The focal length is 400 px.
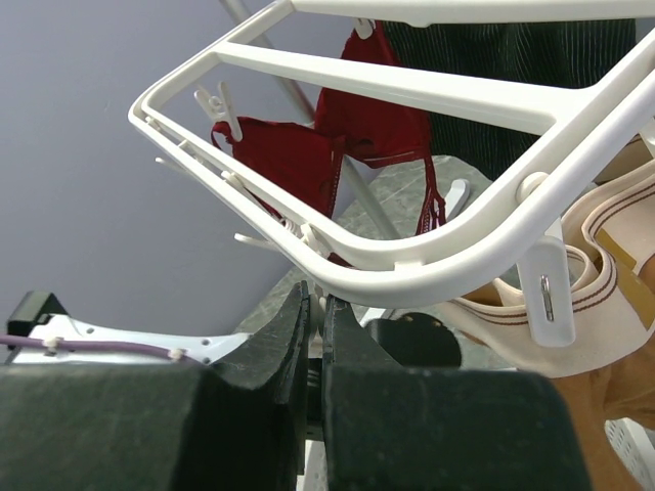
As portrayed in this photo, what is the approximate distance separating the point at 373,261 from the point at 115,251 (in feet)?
2.274

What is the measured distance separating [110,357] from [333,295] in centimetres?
25.7

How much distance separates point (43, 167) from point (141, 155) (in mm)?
140

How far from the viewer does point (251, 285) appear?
87.6 cm

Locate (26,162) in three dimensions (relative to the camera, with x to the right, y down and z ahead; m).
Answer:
(-0.462, -0.121, 0.594)

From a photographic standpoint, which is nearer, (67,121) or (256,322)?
(67,121)

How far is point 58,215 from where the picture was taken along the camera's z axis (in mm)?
640

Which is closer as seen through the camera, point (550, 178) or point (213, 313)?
point (550, 178)

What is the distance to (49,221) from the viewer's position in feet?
2.085

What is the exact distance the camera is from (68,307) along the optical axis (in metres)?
0.693

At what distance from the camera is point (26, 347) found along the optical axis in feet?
0.981

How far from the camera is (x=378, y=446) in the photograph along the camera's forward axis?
0.030 m

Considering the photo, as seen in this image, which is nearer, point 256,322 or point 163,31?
point 163,31

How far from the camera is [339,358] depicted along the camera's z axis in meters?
0.080

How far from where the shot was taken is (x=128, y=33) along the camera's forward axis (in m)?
0.609

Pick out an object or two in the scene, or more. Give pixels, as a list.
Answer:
- hanger (430, 268)

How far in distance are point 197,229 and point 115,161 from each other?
0.185 metres

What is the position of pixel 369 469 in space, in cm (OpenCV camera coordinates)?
(0.3, 1.7, 2.9)
